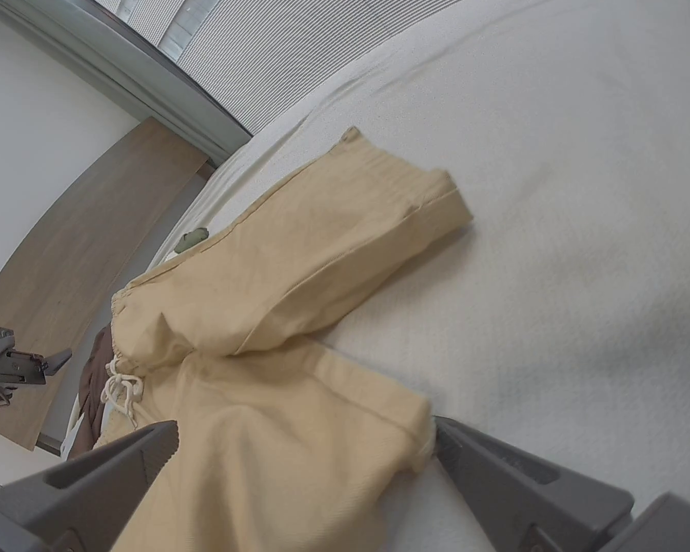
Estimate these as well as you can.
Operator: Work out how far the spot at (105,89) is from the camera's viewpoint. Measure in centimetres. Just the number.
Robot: 83.7
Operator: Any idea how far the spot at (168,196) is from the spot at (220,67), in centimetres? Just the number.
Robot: 65.5
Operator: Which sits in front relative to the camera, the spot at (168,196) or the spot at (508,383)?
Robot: spot at (508,383)
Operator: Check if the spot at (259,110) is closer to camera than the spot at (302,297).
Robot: no
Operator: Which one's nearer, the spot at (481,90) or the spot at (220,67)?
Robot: spot at (481,90)
